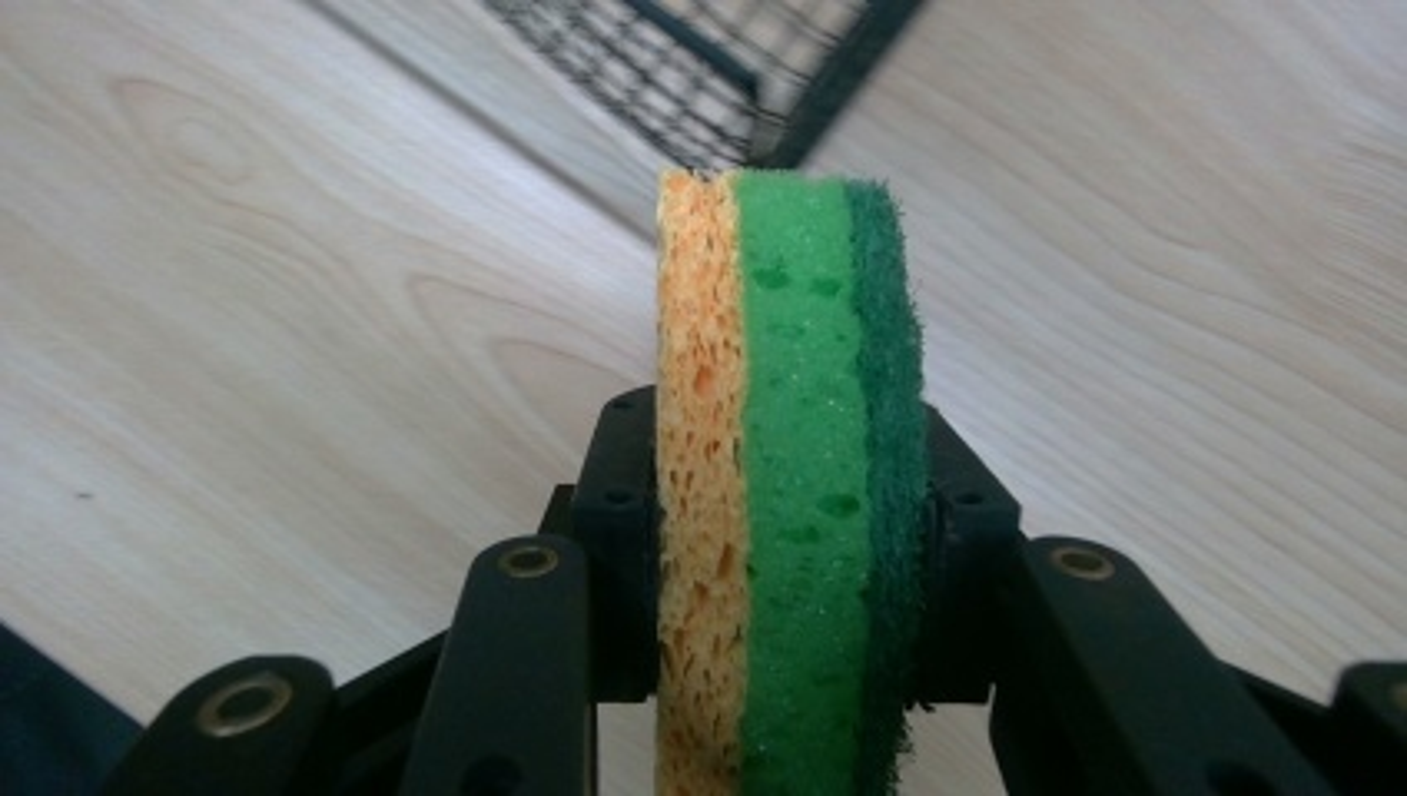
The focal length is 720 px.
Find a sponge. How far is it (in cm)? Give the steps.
Position in the image: (788, 436)
Endpoints: (662, 484), (924, 484)
Apparent size = 924 - 662 = 262 px
True size ≈ 2.7 cm
Depth = focal length × true size / apparent size = 720 × 2.7 / 262 = 7.4 cm
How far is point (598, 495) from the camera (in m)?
0.076
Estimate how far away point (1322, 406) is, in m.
0.191
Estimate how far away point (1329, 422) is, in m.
0.191
